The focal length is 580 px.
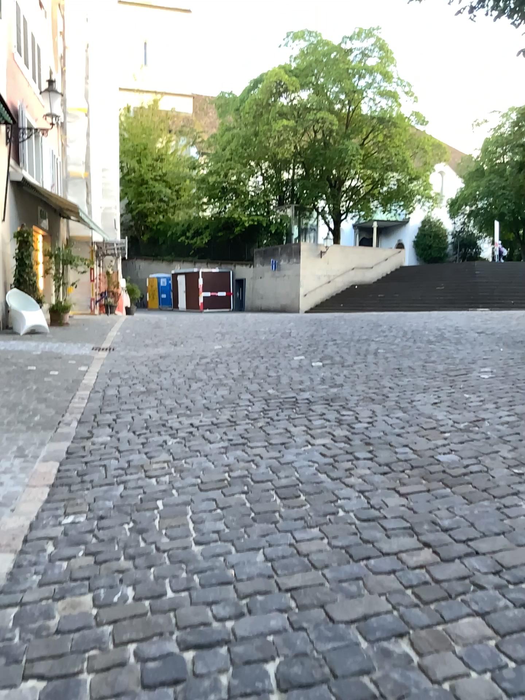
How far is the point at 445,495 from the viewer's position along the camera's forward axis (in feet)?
10.8

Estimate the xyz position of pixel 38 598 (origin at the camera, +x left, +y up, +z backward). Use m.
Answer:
(0.89, -1.03, -2.34)

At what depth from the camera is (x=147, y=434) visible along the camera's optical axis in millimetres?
4699

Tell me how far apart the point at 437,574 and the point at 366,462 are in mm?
1437

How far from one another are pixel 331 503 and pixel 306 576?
79cm

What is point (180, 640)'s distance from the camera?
2076 millimetres

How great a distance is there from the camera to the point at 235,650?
6.60 feet

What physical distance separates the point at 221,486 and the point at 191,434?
118 cm

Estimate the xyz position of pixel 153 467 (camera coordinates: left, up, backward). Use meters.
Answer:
(0.73, -0.84, -3.91)

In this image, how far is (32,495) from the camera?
137 inches

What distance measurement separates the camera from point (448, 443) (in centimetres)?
422

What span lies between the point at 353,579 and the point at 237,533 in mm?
685

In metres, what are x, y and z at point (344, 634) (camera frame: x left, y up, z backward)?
(-0.30, -1.05, -2.09)

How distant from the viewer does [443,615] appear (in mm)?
2191

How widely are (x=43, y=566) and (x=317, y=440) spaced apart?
2313 millimetres

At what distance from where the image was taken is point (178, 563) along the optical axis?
8.64 feet

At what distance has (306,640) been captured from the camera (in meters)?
2.07
